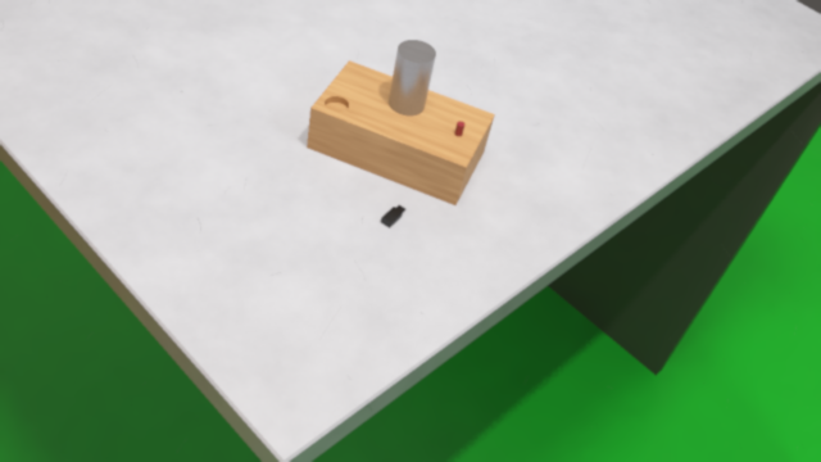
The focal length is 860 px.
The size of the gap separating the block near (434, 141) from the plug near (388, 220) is 0.029 meters.
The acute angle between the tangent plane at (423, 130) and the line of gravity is 90°.
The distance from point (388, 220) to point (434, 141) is 0.080 meters.
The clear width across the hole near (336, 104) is 0.022 meters.
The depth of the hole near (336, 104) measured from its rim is 0.007 meters.
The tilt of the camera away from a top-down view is 44°.
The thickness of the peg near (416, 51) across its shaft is 0.034 meters.
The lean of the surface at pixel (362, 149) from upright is 0°.
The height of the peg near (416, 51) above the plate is 0.057 meters.
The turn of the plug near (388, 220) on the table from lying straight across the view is 55°.
